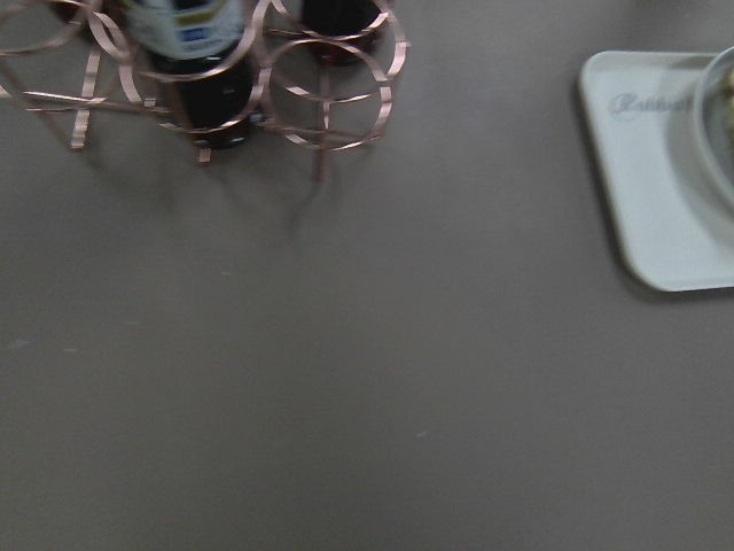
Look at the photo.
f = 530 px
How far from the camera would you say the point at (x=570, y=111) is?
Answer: 46.5 cm
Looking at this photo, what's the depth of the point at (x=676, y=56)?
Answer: 50.4 cm
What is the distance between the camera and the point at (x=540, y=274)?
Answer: 42.3 cm
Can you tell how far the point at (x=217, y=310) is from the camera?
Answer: 37.1 cm
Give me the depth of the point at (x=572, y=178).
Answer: 44.9 cm
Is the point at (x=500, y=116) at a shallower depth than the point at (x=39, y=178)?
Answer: no
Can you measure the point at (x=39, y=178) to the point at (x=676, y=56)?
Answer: 55.6 cm
